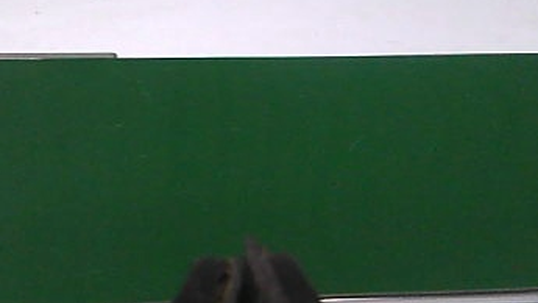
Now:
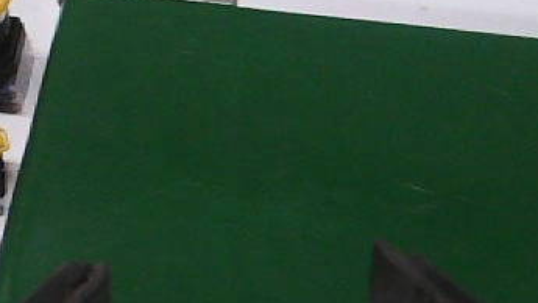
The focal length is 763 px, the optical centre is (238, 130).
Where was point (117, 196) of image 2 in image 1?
[23, 212]
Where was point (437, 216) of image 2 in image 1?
[301, 192]
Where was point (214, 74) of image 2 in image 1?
[101, 111]
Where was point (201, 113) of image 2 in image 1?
[93, 141]
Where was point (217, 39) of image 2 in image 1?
[102, 86]
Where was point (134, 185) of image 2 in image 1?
[38, 201]
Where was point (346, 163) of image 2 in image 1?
[221, 163]
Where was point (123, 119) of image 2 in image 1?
[25, 153]
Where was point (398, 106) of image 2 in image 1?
[260, 117]
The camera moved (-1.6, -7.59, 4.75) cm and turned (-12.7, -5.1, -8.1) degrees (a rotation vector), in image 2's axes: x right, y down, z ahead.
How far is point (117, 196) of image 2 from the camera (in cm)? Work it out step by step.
Same point in image 1: (23, 212)
Lens distortion: small
Corrected for the turn = (23, 212) rotated by (12.7, 5.1, 8.1) degrees = (97, 17)
Disparity in y = 17 - 196 = -179 px
Pixels from centre = 17 - 130 = -113 px
Depth = (focal length * move down - pixels from centre * move ahead) / disparity = (763 * (-7.59) - (-113) * 4.75) / (-179) = (-5791.17 - (-536.75)) / (-179) = -5254.42 / (-179) = 29.4 cm
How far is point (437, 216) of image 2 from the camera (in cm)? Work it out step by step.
Same point in image 1: (301, 192)
Lens distortion: small
Corrected for the turn = (301, 192) rotated by (12.7, 5.1, 8.1) degrees = (373, 36)
Disparity in y = 36 - 216 = -180 px
Pixels from centre = 36 - 130 = -94 px
Depth = (focal length * move down - pixels from centre * move ahead) / disparity = (763 * (-7.59) - (-94) * 4.75) / (-180) = (-5791.17 - (-446.5)) / (-180) = -5344.67 / (-180) = 29.7 cm
